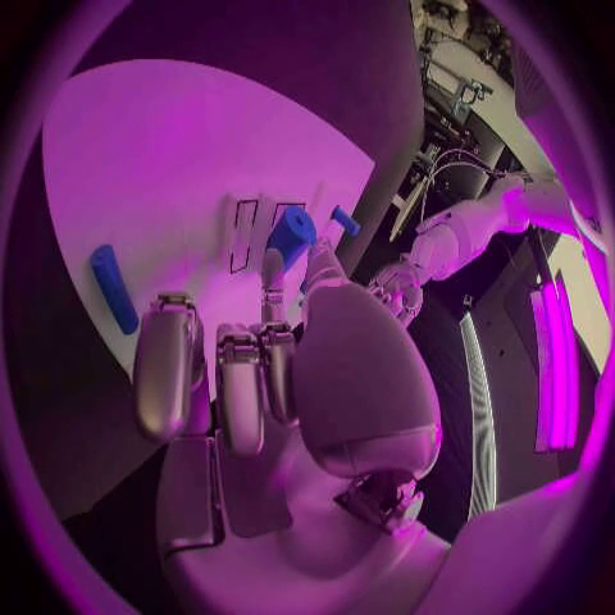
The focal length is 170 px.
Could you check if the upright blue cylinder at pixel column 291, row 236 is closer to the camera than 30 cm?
Yes.
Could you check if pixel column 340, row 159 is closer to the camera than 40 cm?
Yes.
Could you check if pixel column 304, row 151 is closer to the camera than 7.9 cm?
No.
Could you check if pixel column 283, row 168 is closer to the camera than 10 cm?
No.
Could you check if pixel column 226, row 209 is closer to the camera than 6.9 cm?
No.
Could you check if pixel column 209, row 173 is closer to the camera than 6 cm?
No.
